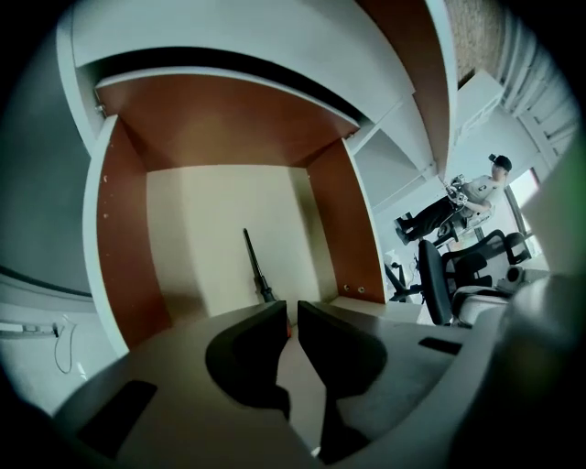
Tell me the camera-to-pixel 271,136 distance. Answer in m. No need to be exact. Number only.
0.16
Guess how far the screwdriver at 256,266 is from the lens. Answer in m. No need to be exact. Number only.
0.19
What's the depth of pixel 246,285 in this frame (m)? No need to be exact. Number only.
0.18
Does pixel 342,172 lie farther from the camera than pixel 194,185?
Yes
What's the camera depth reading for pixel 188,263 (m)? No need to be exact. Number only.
0.15
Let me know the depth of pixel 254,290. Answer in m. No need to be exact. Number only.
0.19
